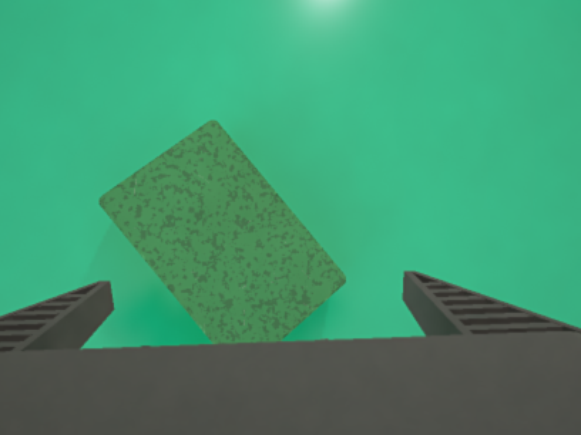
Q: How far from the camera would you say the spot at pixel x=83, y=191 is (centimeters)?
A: About 19.1 centimeters.
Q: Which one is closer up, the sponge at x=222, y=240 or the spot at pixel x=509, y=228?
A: The sponge at x=222, y=240.
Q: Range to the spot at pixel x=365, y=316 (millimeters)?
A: About 199 millimeters.
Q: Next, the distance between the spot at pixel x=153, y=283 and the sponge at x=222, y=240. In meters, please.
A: About 0.047 meters.
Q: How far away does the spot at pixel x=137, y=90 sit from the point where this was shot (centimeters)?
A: About 20.3 centimeters.
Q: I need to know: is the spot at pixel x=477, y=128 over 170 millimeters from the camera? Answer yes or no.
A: Yes.
